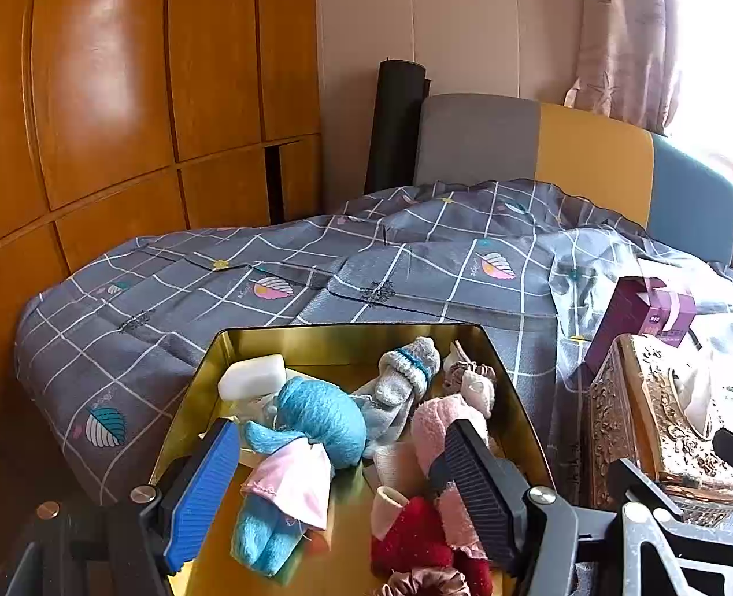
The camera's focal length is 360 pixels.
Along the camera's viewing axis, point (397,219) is 27.8 inches out.
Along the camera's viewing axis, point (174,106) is 29.2 inches out.
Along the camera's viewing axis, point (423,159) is 41.9 inches out.
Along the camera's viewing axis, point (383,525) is 7.5 inches out.
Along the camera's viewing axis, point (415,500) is 7.7 inches out.
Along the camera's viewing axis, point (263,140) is 43.6 inches out.
